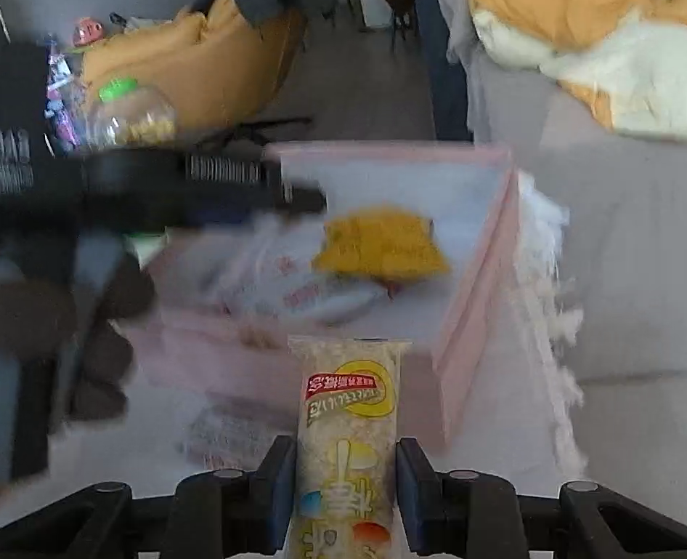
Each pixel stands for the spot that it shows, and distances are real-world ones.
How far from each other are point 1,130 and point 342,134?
196.6 centimetres

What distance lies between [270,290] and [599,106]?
1.957 feet

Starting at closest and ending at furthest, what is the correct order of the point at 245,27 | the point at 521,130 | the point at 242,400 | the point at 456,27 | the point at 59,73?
the point at 242,400 < the point at 521,130 < the point at 456,27 < the point at 245,27 < the point at 59,73

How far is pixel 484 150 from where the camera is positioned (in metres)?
0.362

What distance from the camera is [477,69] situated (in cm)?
113.0

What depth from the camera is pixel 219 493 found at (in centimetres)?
8.4

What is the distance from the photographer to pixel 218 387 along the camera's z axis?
301mm

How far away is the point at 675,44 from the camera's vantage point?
60.5cm

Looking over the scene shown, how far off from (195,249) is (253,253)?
0.153ft

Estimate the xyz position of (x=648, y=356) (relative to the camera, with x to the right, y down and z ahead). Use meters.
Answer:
(0.247, 0.058, 0.386)

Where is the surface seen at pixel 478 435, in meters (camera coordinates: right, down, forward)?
(0.067, 0.077, 0.256)

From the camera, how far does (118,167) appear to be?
20.6 cm

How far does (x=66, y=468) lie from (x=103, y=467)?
0.092ft

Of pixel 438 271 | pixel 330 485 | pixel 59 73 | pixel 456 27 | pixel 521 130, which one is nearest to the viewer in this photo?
pixel 330 485

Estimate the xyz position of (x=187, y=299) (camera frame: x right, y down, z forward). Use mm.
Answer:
(-105, 13, 354)

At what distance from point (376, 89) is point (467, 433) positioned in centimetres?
243.0

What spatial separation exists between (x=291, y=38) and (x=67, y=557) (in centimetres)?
173.3

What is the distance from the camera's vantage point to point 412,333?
32.2 cm

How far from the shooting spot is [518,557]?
0.207 ft

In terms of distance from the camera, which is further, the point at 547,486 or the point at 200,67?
the point at 200,67

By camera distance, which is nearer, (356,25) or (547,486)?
(547,486)

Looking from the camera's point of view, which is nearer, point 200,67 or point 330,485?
point 330,485

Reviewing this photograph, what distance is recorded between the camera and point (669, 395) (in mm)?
352
